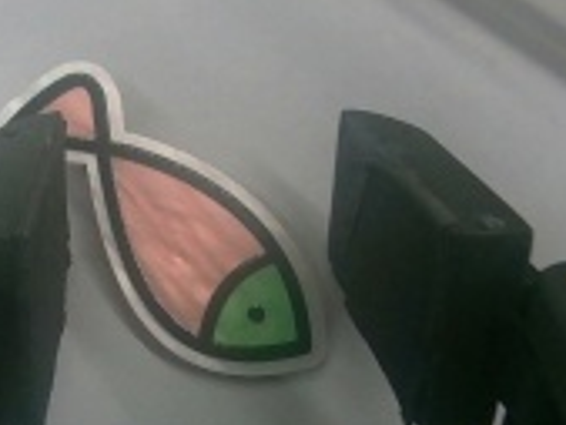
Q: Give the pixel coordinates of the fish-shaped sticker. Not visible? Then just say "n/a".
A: (x=179, y=242)
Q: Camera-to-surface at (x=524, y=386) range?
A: 7.3 centimetres
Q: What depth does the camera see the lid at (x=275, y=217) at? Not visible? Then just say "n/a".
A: n/a
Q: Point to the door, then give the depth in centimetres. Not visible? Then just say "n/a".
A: n/a
